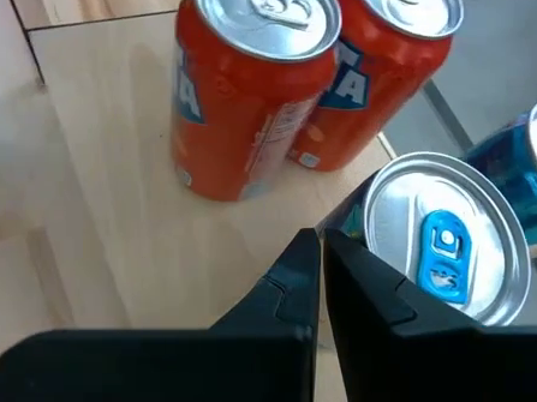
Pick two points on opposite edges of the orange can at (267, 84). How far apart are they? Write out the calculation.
Physical span ≈ 6.1 cm
Edges: (174, 81), (327, 87)
Span in pixels = √((327 - 174)² + (87 - 81)²) = 153 px
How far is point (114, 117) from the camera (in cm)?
23.6
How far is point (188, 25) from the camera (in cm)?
13.6
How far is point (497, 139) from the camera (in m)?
0.148
